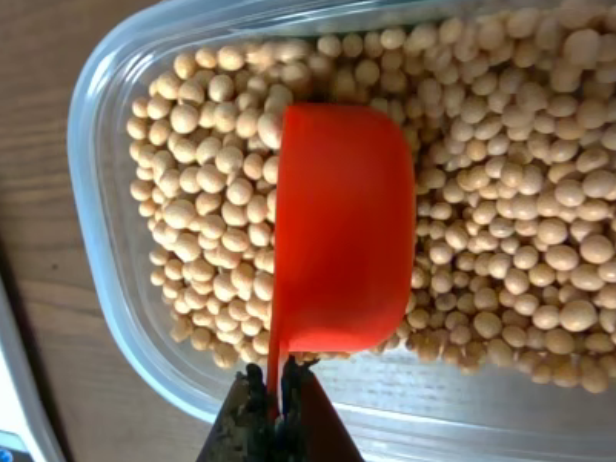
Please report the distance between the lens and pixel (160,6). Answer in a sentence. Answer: The camera sees pixel (160,6) at a depth of 11.0 centimetres.
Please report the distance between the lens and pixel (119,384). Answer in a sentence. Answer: The camera sees pixel (119,384) at a depth of 25.9 centimetres.
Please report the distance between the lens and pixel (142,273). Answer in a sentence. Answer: The camera sees pixel (142,273) at a depth of 14.7 centimetres.
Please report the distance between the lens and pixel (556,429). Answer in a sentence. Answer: The camera sees pixel (556,429) at a depth of 12.4 centimetres.
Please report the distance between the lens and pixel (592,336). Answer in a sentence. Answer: The camera sees pixel (592,336) at a depth of 13.0 centimetres.
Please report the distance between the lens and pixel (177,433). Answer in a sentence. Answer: The camera sees pixel (177,433) at a depth of 25.7 centimetres.
